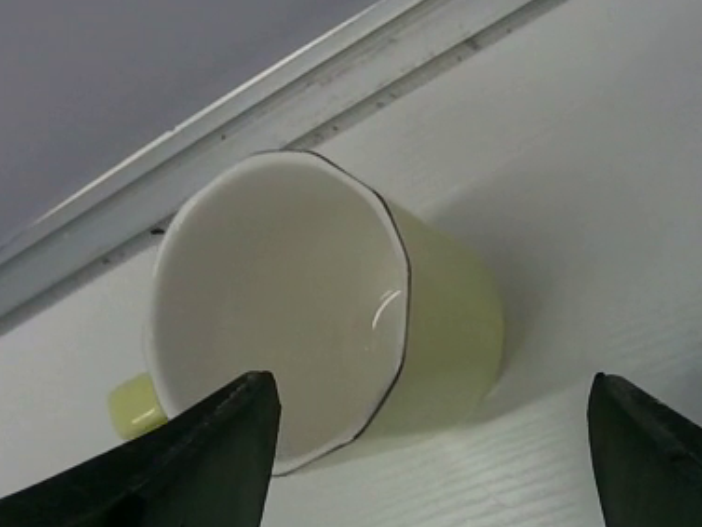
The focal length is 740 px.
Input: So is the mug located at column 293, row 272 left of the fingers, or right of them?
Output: left
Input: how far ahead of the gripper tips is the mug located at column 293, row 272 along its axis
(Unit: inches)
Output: 2.6
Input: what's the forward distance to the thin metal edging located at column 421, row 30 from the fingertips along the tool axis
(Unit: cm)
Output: 21.5
